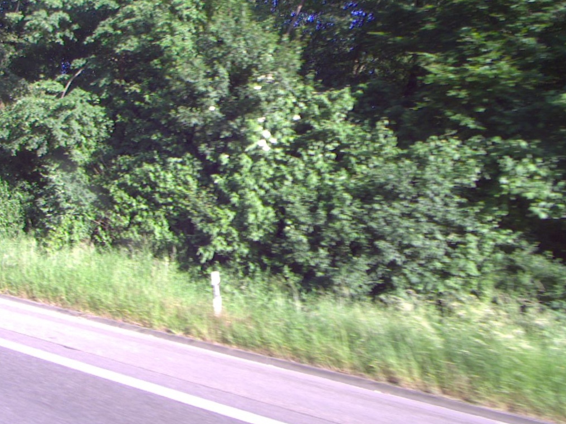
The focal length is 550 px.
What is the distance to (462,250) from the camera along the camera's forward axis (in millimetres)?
10583

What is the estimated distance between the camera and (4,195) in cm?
1628

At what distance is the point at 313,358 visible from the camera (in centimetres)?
830

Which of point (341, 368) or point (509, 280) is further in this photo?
point (509, 280)

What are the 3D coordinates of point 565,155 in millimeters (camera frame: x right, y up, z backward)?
(5139, 969, -11168)

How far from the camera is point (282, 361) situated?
833 cm

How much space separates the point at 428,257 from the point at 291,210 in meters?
2.89

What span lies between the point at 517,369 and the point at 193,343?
4726 millimetres

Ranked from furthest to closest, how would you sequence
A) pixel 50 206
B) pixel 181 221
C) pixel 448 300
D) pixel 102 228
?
1. pixel 102 228
2. pixel 50 206
3. pixel 181 221
4. pixel 448 300

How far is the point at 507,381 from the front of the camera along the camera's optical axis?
7448 millimetres

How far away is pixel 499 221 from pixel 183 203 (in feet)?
23.0

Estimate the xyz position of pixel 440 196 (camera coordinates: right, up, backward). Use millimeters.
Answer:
(2995, 277, -11287)

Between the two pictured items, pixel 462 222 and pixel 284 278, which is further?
pixel 284 278

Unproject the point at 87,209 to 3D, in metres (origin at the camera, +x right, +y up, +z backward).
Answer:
(-5.49, 0.09, -14.87)

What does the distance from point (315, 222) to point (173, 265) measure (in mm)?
3453

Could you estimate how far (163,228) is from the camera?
1385 cm

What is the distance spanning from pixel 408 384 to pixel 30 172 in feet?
47.7

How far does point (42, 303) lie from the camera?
10.4m

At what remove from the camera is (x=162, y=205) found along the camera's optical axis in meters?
14.3

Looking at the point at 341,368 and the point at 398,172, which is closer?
the point at 341,368

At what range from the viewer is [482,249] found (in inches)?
450

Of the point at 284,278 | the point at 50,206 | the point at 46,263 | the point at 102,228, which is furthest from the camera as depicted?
the point at 102,228

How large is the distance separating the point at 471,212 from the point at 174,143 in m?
7.18
